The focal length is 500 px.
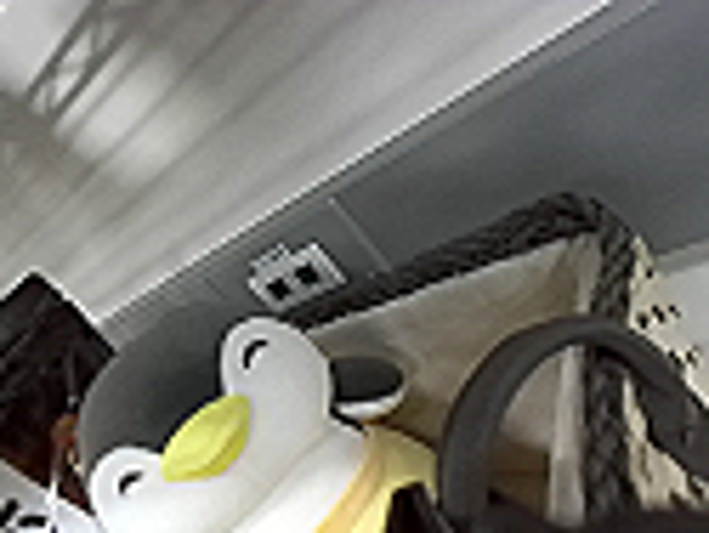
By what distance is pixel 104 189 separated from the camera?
415 mm

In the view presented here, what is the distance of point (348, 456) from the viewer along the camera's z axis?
211mm

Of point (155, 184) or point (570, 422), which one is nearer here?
point (570, 422)

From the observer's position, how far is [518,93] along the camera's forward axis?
0.823 ft

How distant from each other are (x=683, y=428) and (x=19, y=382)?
0.337m

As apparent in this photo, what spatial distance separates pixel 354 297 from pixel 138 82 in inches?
8.47

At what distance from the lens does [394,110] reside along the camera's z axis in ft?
1.013

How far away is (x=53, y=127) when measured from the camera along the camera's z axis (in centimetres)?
39.1

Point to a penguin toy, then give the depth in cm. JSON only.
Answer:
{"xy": [246, 428], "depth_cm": 19.6}

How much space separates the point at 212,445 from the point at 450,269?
0.143 m

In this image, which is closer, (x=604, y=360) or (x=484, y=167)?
(x=604, y=360)

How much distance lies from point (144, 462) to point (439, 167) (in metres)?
0.208

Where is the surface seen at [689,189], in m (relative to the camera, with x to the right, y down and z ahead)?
(0.172, -0.039, 0.253)

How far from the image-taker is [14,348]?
294mm

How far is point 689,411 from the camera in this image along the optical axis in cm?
16.5

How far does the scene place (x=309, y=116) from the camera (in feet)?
1.069

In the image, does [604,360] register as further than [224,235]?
No

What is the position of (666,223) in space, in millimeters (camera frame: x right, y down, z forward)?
(169, -23, 267)
